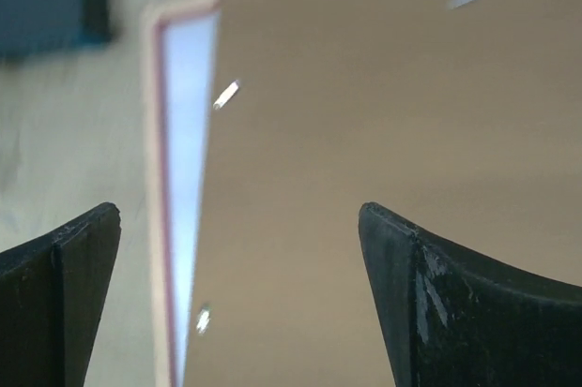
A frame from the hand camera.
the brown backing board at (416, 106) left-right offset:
right 137 millimeters
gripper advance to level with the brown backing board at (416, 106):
156 millimeters
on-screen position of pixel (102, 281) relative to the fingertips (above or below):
below
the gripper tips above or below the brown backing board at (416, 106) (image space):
below
